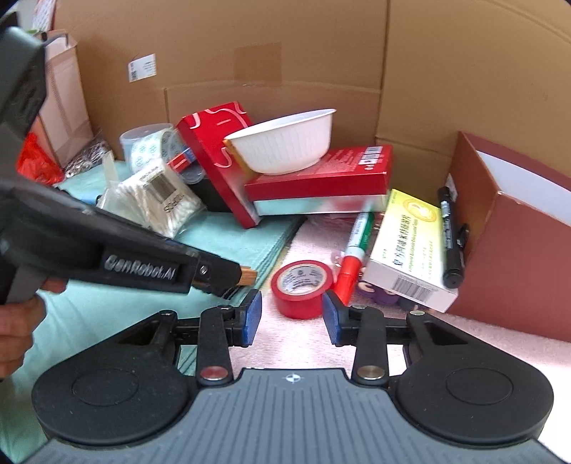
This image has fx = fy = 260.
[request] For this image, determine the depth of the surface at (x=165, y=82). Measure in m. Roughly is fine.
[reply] 0.37 m
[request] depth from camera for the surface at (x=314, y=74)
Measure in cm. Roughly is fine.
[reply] 29 cm
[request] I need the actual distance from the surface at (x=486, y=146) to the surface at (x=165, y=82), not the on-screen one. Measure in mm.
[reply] 487 mm
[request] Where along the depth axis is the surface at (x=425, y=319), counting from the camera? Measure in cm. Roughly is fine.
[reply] 8 cm
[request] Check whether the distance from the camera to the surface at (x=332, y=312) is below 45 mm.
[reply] no
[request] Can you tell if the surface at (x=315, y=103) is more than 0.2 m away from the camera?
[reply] yes
